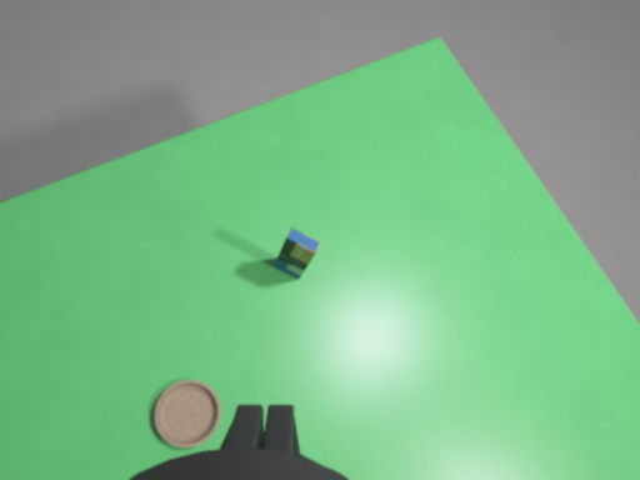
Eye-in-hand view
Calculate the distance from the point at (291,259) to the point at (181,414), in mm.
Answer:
151 mm
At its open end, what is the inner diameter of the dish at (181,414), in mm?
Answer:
46 mm
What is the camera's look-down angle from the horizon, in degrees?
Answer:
67°
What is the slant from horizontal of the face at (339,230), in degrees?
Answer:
0°
